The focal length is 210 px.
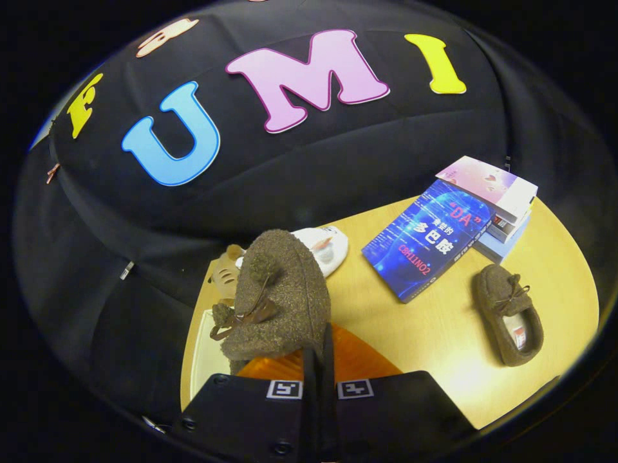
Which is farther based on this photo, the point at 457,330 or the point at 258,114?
the point at 258,114

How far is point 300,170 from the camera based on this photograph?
592 mm

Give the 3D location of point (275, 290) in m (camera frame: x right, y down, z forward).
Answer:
(-0.023, 0.045, 0.137)

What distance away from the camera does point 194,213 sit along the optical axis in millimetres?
683

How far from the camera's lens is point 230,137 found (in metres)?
0.51

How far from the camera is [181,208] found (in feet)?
2.17

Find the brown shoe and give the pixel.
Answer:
[508,315]

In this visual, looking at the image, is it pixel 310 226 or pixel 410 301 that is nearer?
pixel 410 301

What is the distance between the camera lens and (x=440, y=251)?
1.132 ft

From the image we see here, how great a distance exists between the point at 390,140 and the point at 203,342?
2.405ft

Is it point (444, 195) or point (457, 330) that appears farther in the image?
point (444, 195)

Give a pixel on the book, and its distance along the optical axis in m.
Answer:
[428, 248], 0.366 m

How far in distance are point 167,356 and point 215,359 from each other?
0.64 meters

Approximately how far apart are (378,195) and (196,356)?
70.2cm

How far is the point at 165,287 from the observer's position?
2.674 feet

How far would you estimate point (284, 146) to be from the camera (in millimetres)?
538

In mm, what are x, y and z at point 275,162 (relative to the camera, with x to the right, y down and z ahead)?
(-96, -227, 571)

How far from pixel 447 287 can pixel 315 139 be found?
0.53 m

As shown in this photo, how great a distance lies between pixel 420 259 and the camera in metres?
0.36

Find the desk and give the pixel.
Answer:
[451, 379]
